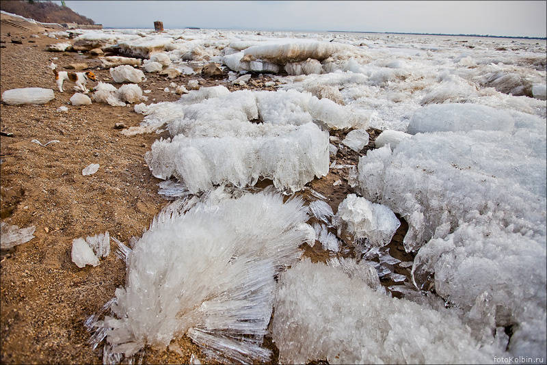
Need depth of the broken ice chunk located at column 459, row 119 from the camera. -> approx. 2.01 metres
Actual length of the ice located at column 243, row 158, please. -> approx. 1.23 metres
